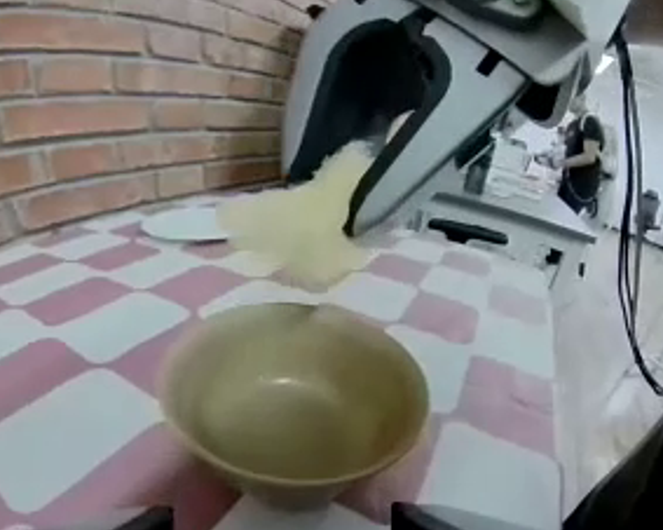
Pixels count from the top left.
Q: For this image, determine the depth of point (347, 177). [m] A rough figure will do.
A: That's 0.19 metres.
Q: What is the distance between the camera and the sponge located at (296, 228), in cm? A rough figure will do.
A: It's 15 centimetres away.
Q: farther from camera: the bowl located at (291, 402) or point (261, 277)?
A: That would be point (261, 277).
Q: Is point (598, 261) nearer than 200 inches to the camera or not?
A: Yes.
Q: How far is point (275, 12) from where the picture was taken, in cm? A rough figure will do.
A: It's about 76 centimetres away.
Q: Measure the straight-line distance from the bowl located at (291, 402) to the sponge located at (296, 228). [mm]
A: Best guess: 98 millimetres.
